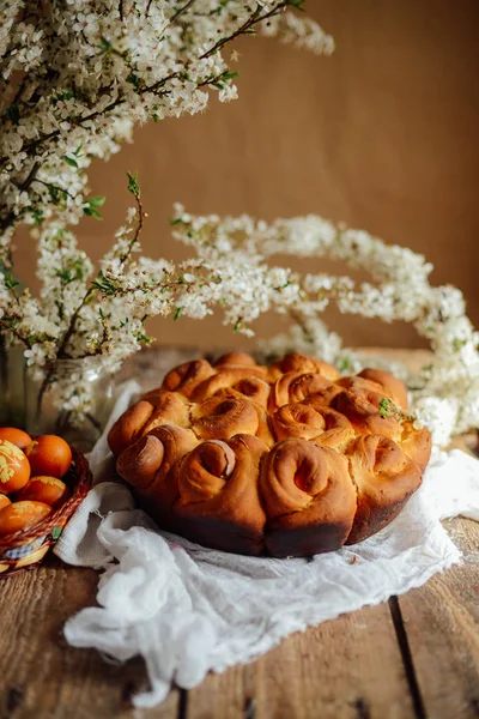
- length (the round cake at <271, 453>) (millimetres): 265
